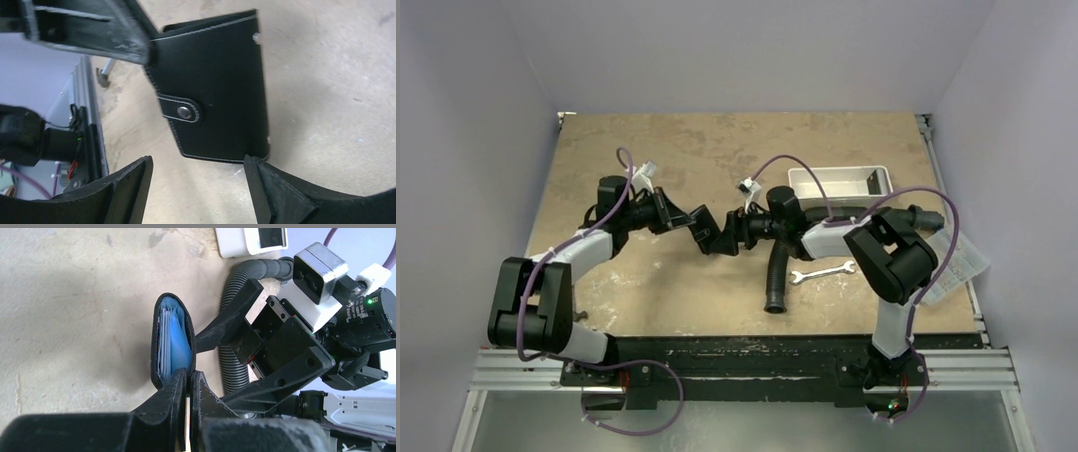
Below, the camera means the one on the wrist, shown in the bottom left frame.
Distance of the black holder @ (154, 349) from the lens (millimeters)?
I'd estimate 142 millimeters.
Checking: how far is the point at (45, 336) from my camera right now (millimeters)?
About 165 millimeters from the camera.
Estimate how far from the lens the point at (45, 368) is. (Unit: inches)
It's about 6.5 inches away.
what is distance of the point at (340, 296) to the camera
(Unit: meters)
That's 0.175 meters.
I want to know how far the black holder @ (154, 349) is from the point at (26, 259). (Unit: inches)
The distance is about 5.0 inches.
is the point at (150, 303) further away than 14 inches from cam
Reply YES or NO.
NO
